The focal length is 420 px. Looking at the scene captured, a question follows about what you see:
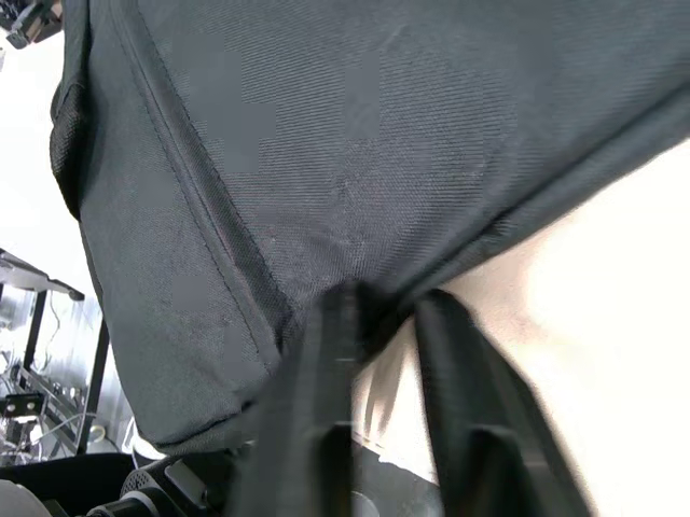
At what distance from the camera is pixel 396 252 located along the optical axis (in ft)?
0.309

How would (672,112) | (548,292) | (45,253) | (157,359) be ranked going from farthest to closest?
(45,253)
(157,359)
(548,292)
(672,112)

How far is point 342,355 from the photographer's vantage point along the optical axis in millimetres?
71

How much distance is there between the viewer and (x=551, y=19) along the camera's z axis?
0.264 ft

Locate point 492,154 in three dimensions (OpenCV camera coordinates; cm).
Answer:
(2.9, -1.9, 8.2)

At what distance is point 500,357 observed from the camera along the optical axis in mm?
73

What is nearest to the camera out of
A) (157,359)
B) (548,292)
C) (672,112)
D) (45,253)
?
(672,112)

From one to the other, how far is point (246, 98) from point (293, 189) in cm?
3.7

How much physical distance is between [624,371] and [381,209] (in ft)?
0.232

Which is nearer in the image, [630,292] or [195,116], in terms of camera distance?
[630,292]

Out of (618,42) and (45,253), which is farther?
(45,253)

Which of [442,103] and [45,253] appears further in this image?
[45,253]

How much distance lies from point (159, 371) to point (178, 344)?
2.3 centimetres

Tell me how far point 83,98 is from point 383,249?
0.204 metres

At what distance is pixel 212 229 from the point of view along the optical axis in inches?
5.00

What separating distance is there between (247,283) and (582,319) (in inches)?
3.44

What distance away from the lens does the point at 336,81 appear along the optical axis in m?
0.106

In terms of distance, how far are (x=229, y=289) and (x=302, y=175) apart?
0.040 m

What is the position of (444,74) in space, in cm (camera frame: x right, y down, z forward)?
(2.1, -3.8, 9.0)

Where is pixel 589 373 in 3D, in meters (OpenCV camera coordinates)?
(0.061, 0.030, 0.104)

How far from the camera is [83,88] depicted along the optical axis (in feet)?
0.713

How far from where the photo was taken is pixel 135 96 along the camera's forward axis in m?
0.181

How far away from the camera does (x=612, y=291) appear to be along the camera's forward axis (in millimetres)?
101
